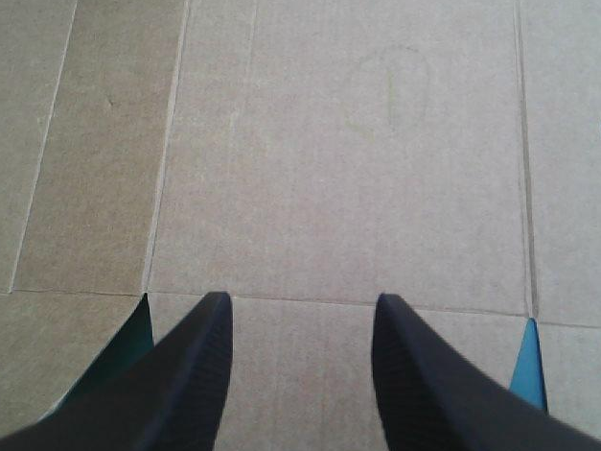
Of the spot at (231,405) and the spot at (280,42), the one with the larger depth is the spot at (280,42).
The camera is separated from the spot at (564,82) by 22.8 centimeters.
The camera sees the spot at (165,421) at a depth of 6.8 centimeters.
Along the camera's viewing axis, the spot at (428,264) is 22.1 centimeters out.
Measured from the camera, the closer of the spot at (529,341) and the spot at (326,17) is the spot at (529,341).
